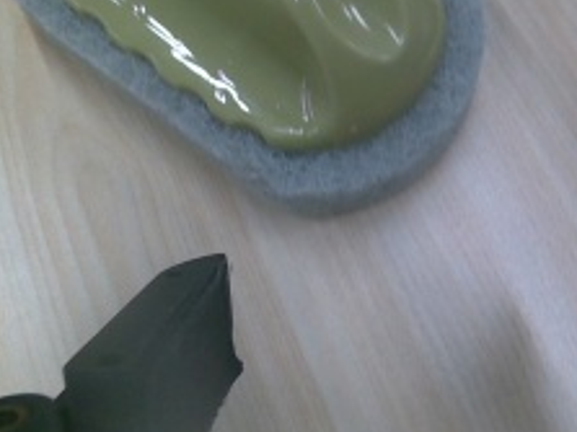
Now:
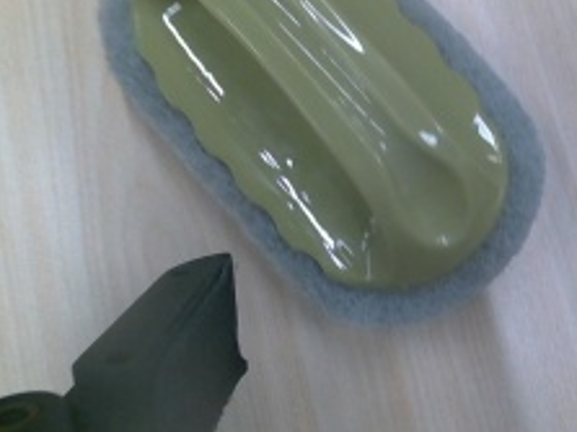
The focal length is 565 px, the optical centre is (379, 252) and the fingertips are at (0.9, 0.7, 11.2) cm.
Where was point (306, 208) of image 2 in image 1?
[236, 75]
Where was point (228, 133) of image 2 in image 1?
[142, 20]
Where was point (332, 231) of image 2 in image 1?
[268, 93]
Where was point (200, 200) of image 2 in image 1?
[123, 113]
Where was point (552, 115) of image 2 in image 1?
out of view
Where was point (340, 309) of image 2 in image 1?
[291, 180]
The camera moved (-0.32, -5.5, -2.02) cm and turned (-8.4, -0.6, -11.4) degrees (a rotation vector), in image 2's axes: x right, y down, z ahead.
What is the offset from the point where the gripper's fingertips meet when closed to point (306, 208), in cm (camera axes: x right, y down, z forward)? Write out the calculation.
Same point in image 1: (236, 75)
Lens distortion: small
Without the rotation = (236, 75) rotated by (8.4, 0.6, 11.4) degrees = (282, -46)
Parallax in y = -46 − 208 = -254 px
Pixels from centre = -46 − 252 = -298 px
Depth = (focal length × move down − pixels from centre × move ahead) / parallax = (565 × (-5.5) − (-298) × (-2.02)) / (-254) = (-3107.5 − 601.96) / (-254) = -3709.46 / (-254) = 14.6 cm
Right of the camera = (x − centre x) × depth / focal length = (306 − 379) × 14.6 / 565 = -1.9 cm
Down from the camera = (y − centre y) × depth / focal length = (208 − 252) × 14.6 / 565 = -1.1 cm
From the fingertips = (right, down, depth) − fingertips = (-1.9, -1.1, 14.6) − (0.9, 0.7, 11.2) = (-2.8, -1.8, 3.4) cm
Between the fingers? no
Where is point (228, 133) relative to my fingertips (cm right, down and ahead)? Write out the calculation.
Same point in image 1: (142, 20)
Lens distortion: small
Without the rotation = (142, 20) rotated by (8.4, 0.6, 11.4) degrees = (193, -129)
Parallax in y = -129 − 133 = -262 px
Pixels from centre = -129 − 252 = -381 px
Depth = (focal length × move down − pixels from centre × move ahead) / parallax = (565 × (-5.5) − (-381) × (-2.02)) / (-262) = (-3107.5 − 769.62) / (-262) = -3877.12 / (-262) = 14.8 cm
Right of the camera = (x − centre x) × depth / focal length = (228 − 379) × 14.8 / 565 = -4.0 cm
Down from the camera = (y − centre y) × depth / focal length = (133 − 252) × 14.8 / 565 = -3.1 cm
From the fingertips = (right, down, depth) − fingertips = (-4.0, -3.1, 14.8) − (0.9, 0.7, 11.2) = (-4.9, -3.8, 3.6) cm
Between the fingers? no
